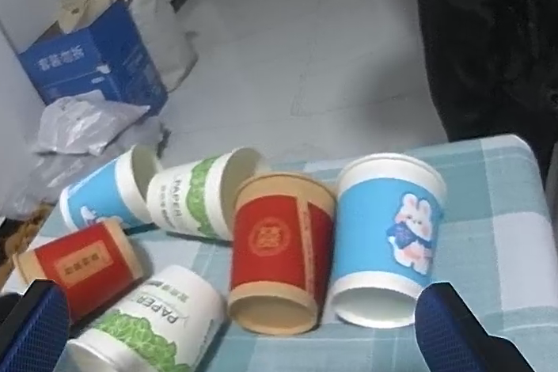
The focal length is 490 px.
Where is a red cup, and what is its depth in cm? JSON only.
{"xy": [279, 247], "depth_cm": 26.4}
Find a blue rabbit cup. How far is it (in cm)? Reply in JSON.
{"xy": [383, 234], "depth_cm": 24.0}
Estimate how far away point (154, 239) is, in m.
0.391
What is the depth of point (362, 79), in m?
1.279
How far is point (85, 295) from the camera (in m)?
0.317
